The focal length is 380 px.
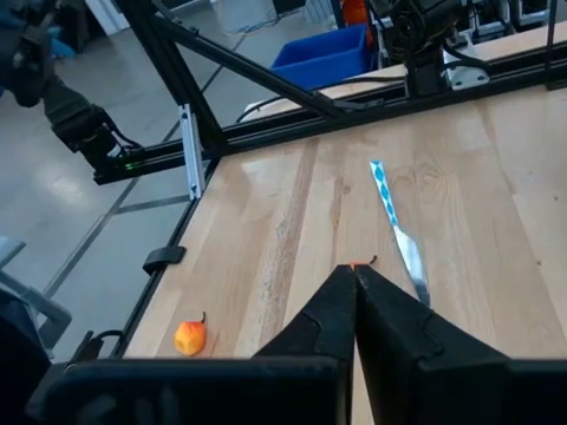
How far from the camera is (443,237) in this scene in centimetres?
37.1

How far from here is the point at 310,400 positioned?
0.034 meters

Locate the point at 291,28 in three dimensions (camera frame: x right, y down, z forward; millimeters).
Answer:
(80, -1702, 3513)

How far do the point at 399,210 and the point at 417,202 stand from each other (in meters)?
0.022

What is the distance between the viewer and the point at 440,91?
533 mm

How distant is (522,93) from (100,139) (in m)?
0.705

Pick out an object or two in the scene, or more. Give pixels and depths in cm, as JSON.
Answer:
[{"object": "knife", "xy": [393, 230], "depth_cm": 40.3}]

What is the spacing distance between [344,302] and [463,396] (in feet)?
0.123

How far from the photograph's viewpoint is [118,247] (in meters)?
2.159

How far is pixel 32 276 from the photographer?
2.279m

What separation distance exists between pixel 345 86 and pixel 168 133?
2430 mm

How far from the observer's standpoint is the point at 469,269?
33.4cm

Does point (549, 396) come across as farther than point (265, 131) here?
No

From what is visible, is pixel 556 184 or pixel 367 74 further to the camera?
pixel 367 74

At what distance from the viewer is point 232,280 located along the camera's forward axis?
0.444 metres

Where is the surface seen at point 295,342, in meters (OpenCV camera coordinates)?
(0.002, 0.021, 0.061)

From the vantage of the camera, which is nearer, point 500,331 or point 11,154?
point 500,331

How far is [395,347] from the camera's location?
6.4cm
